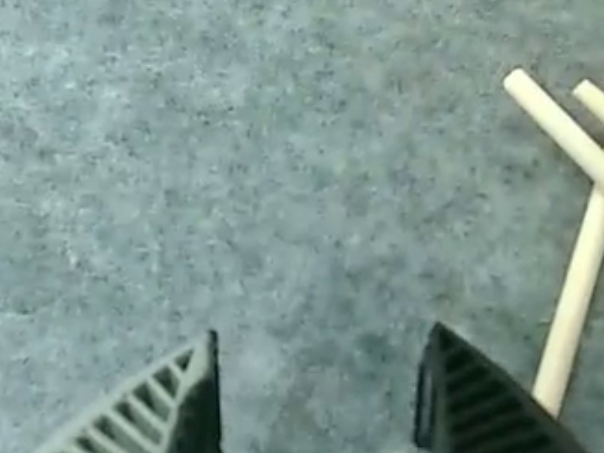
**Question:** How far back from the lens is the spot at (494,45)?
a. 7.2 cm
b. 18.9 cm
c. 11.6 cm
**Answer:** b

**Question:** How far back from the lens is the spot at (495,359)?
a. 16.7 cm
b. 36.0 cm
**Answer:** a

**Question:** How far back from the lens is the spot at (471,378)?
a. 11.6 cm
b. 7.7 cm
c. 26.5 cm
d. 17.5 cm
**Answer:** a

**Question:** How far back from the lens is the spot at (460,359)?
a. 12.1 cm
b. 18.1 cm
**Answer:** a

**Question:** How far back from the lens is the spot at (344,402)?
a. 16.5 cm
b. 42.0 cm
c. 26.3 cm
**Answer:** a

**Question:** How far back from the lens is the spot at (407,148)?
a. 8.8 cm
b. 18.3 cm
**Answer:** b

